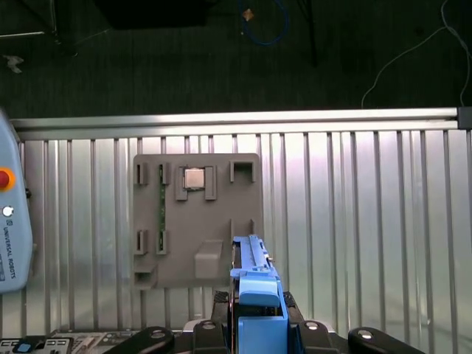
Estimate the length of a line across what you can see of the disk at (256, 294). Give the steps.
Physical size ~ 2.3 cm
Opposite edges: (231, 294), (283, 294)
Apparent size = 283 - 231 = 52 px
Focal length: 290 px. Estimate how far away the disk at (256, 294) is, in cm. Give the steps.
Depth = focal length * physical size / apparent size = 290 * 2.3 / 52 = 12.8 cm
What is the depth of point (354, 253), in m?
0.484
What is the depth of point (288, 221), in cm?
48.5
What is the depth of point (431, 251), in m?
0.486
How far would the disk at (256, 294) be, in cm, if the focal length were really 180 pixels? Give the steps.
Depth = focal length * physical size / apparent size = 180 * 2.3 / 52 = 8.0 cm
